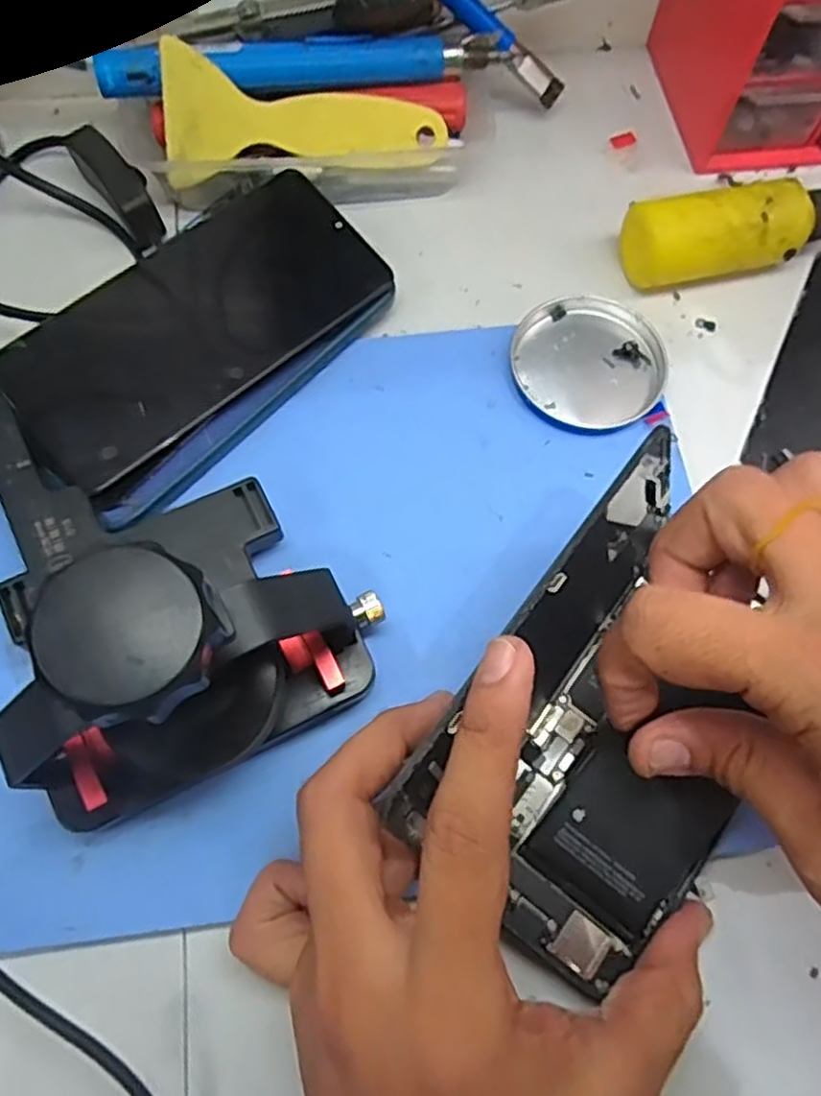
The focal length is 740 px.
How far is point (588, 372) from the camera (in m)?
0.31
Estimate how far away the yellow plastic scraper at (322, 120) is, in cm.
33.7
